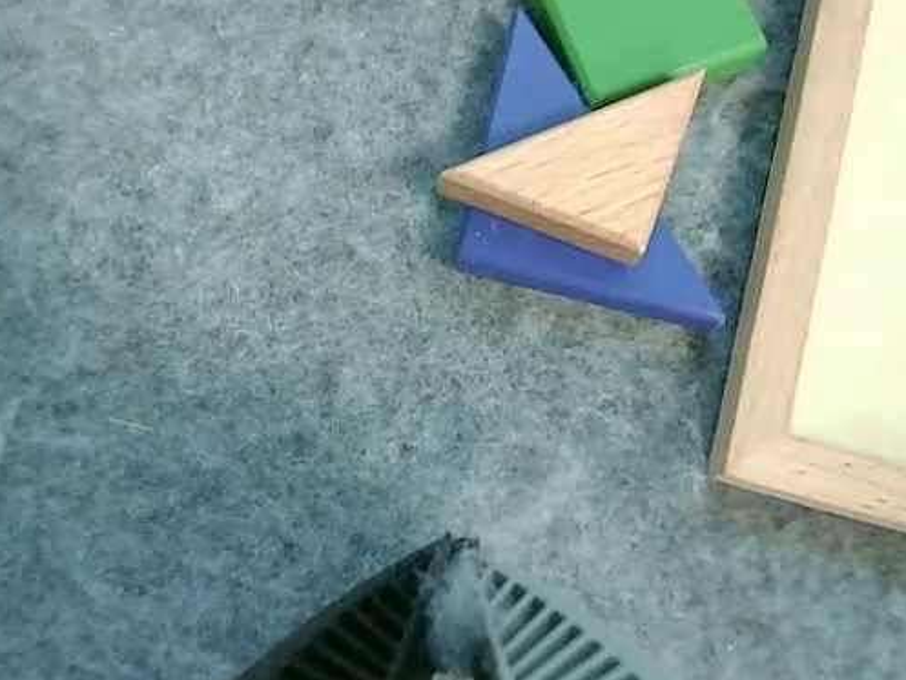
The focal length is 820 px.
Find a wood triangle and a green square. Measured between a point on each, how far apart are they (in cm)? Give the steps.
Wood triangle: pixel (587, 166), depth ≈ 13.2 cm
Green square: pixel (651, 35), depth ≈ 14.6 cm
Gap across the image ≈ 3.0 cm
Depth gap = 14.6 - 13.2 = 1.4 cm
Distance = √(gap across the image² + depth gap²) = √(3.0² + 1.4²) = 3.3 cm
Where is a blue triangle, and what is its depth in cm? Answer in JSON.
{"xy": [606, 274], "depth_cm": 13.8}
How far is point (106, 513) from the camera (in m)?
0.135
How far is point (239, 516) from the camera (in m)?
0.137
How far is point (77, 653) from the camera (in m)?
0.131
